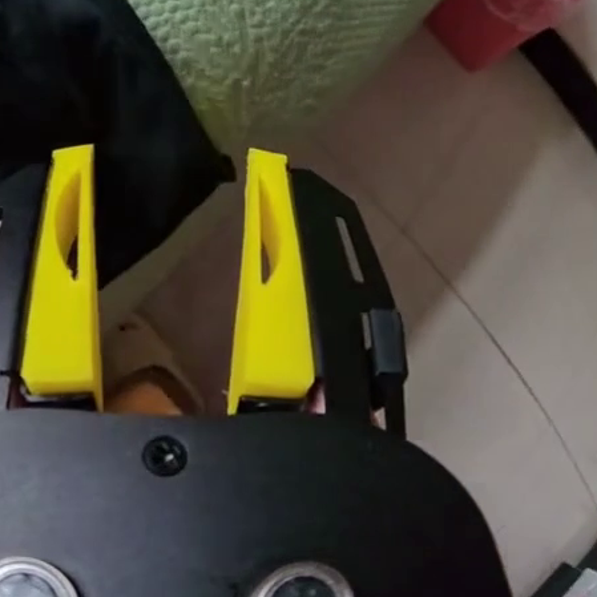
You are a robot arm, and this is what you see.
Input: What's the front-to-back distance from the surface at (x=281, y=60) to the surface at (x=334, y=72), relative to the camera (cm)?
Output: 2.9 centimeters
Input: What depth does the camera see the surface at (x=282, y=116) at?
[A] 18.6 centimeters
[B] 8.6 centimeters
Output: A
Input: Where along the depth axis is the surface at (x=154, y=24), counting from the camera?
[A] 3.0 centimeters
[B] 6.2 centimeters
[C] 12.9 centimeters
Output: C
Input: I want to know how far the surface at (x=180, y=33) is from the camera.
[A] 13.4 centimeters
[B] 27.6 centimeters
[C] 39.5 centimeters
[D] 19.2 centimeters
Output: A
